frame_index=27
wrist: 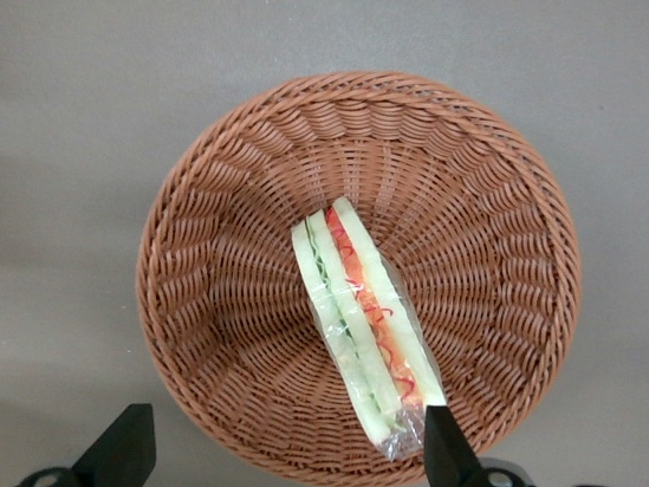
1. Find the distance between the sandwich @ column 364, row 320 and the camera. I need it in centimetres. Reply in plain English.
Somewhere near 26.6 centimeters.
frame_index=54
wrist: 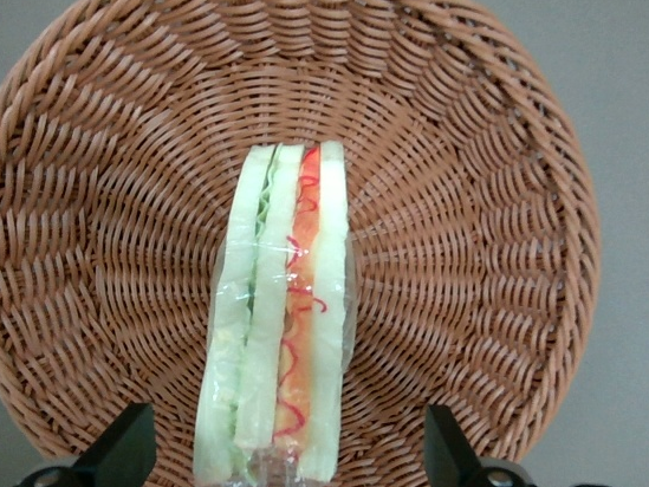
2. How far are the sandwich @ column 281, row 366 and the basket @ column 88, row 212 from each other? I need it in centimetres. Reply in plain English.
It's about 15.9 centimeters.
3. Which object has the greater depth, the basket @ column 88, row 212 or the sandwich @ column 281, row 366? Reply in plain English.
Probably the basket.
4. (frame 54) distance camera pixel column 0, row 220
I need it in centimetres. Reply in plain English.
That's 21.3 centimeters.
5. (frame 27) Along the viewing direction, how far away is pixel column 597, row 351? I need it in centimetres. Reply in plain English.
About 36.6 centimeters from the camera.
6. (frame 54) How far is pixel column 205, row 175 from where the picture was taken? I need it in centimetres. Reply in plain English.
About 24.2 centimeters from the camera.
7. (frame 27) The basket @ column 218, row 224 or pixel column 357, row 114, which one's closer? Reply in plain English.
It's pixel column 357, row 114.
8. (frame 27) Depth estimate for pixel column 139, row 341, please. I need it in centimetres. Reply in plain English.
37.2 centimeters, roughly.
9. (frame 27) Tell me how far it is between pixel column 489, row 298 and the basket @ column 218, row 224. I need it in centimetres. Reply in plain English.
It comes to 20.9 centimeters.
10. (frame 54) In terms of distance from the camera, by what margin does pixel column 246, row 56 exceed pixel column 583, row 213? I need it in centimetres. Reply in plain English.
Close to 3.6 centimeters.
